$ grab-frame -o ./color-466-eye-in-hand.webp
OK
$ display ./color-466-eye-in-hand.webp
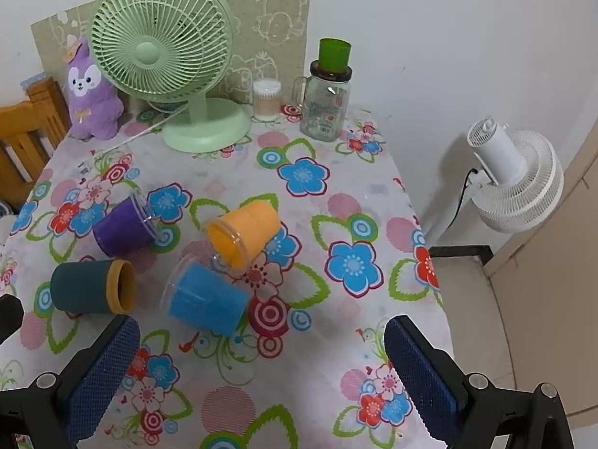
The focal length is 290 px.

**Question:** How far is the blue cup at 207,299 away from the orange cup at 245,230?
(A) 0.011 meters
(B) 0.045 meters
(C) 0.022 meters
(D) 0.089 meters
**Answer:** D

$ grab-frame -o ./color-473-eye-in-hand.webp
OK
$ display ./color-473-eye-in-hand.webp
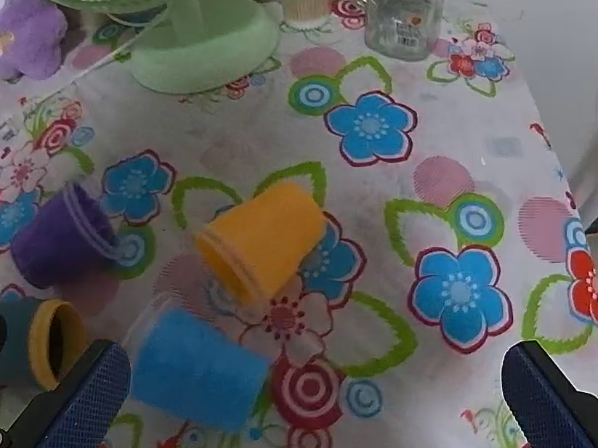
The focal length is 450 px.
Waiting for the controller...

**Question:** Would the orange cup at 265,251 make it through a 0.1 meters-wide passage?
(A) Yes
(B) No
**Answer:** A

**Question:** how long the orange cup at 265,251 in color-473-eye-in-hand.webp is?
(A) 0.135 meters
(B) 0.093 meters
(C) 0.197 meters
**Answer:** B

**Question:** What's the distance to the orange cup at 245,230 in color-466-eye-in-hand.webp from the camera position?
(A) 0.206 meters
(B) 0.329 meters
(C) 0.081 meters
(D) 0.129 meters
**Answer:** B

